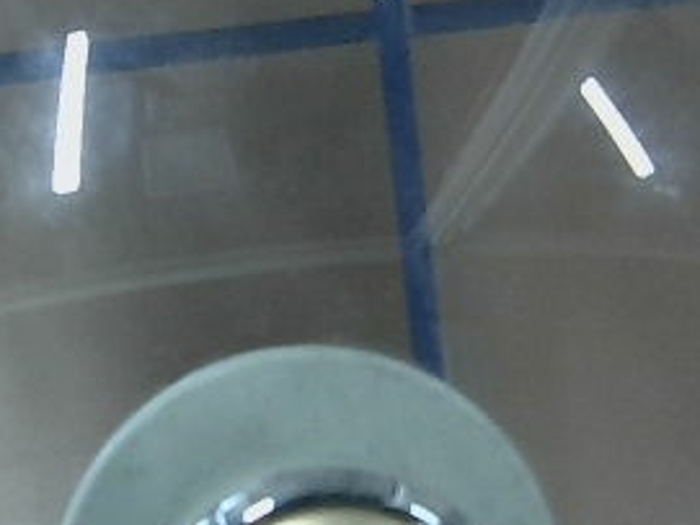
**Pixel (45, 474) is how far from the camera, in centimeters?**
38.3 centimeters

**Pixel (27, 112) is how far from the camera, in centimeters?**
35.8 centimeters

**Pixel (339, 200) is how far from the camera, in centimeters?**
38.5 centimeters

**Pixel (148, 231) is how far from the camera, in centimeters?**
37.4 centimeters

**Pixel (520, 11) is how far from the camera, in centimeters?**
38.1 centimeters

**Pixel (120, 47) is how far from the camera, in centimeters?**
36.0 centimeters

